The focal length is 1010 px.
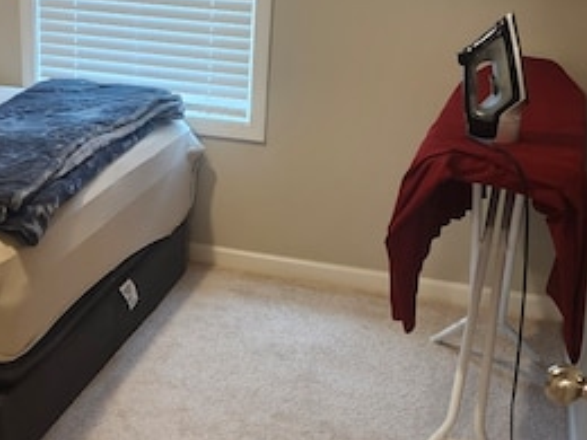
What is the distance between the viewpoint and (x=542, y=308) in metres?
3.43

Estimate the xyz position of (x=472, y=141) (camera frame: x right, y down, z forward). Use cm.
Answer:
(37, -16, 212)

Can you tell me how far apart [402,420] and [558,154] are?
0.98 m

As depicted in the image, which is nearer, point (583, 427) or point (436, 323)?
point (583, 427)

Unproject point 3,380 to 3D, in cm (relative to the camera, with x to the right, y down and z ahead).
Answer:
(-67, 37, 229)

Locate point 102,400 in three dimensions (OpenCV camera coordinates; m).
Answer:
(-0.52, 0.50, 2.73)

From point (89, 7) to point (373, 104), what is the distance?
106 centimetres

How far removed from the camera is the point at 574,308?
6.51 feet

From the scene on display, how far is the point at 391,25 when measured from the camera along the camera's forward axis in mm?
3262

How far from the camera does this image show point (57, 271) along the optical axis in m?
2.40

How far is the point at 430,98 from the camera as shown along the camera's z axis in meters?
3.31

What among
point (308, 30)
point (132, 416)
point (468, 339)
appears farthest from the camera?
point (308, 30)

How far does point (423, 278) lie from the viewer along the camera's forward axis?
11.6 feet

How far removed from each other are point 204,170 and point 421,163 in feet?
5.33

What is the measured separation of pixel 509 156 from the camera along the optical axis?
202 cm

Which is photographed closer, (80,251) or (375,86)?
(80,251)

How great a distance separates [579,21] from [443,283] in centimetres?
97

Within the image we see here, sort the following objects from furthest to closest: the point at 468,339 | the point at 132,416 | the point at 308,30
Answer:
the point at 308,30
the point at 132,416
the point at 468,339

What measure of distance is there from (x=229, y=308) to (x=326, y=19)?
1005mm

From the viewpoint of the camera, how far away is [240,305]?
3.38m

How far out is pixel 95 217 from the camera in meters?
2.62

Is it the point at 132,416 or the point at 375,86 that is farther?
the point at 375,86

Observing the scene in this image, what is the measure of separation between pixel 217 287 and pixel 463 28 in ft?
3.91
